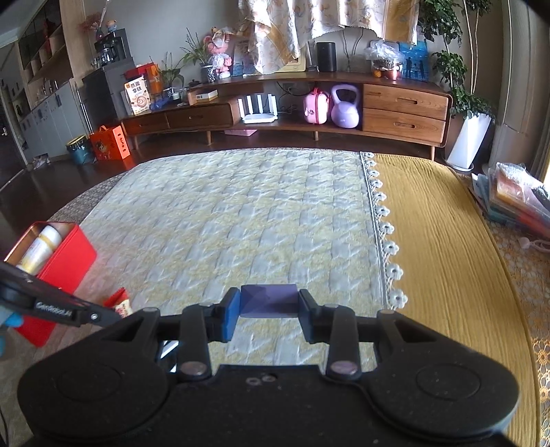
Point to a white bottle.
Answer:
(39, 249)

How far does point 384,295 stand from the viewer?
23.4 cm

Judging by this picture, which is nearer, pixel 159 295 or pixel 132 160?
pixel 159 295

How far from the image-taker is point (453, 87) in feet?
3.318

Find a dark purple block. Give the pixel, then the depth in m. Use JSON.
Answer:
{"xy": [268, 300], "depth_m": 0.134}

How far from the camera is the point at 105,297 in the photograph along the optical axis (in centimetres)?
27.0

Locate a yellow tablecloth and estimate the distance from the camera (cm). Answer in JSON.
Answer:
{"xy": [446, 258], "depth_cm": 25.4}

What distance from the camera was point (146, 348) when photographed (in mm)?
64

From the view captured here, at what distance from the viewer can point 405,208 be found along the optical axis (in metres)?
0.328

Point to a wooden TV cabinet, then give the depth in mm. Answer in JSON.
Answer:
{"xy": [402, 113], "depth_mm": 1182}

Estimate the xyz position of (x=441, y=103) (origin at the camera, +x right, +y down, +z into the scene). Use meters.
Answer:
(0.941, -0.717, 1.034)

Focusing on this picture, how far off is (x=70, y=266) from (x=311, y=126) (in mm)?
1496

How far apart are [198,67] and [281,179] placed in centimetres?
183.7

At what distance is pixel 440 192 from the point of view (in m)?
0.348

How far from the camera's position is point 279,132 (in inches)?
71.70

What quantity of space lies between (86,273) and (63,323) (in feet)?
0.684

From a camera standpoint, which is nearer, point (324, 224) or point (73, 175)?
point (324, 224)

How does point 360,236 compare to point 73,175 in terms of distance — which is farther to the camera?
point 73,175

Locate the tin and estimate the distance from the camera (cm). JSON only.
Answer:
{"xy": [70, 261], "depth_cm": 27.5}

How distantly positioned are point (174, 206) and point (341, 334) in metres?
0.375

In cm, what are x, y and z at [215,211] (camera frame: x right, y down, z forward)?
(-8.1, -3.4, 37.1)

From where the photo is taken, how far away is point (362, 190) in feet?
1.205
